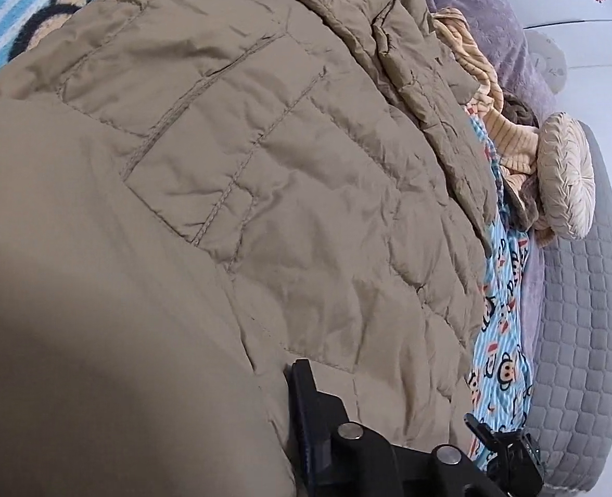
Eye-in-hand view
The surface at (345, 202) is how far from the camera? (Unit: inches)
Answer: 6.7
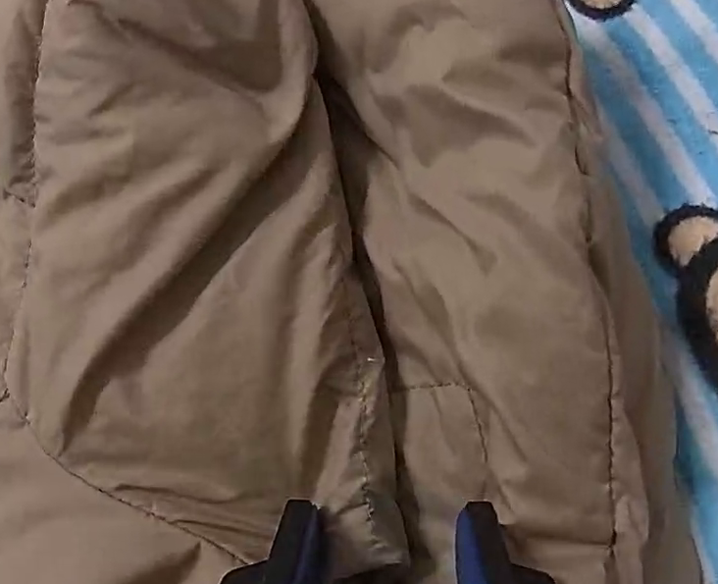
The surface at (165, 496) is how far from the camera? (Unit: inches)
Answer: 4.7
